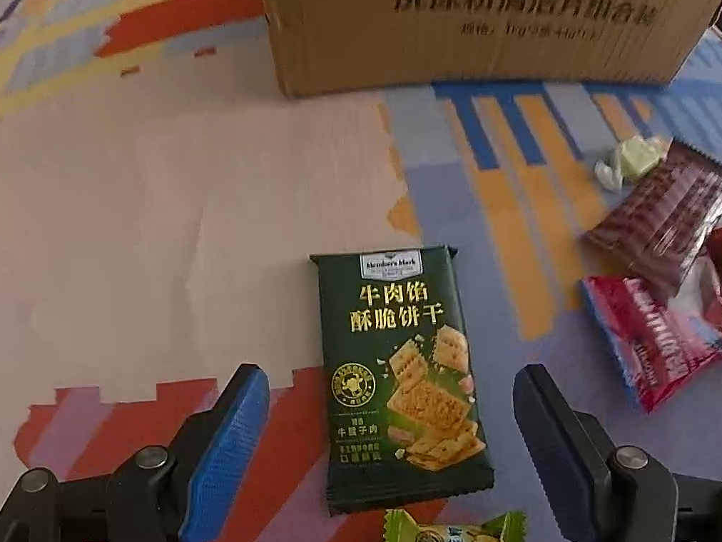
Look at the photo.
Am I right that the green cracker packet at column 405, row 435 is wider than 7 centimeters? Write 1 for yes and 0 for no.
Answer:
0
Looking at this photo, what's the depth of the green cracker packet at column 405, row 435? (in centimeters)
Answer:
12.7
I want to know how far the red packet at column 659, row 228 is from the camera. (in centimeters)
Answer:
16.1
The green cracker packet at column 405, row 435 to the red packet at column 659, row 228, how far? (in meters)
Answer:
0.133
